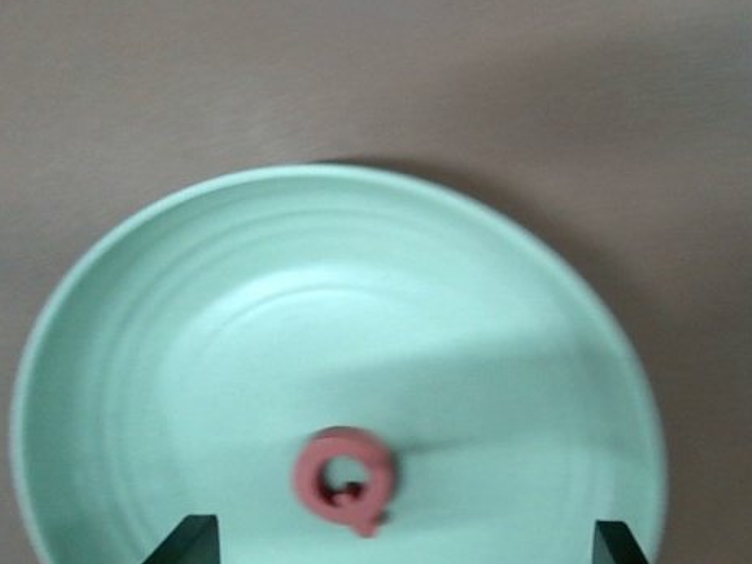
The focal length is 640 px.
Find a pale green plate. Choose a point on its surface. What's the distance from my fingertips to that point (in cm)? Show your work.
Where the fingertips would meet: at (407, 552), depth: about 16.4 cm
Pale green plate: at (84, 322), depth: about 19.2 cm
Forward = object depth - fingertip depth = 19.2 - 16.4 = 2.8 cm
Right of the fingertips: about -10.0 cm
Down from the fingertips: about -5.9 cm
Distance = sqrt(forward^2 + right^2 + down^2) = sqrt(2.8^2 + (-10.0)^2 + (-5.9)^2) = 11.9 cm
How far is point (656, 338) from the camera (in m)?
0.203
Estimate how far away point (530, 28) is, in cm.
18.2
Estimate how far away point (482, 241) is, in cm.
18.1
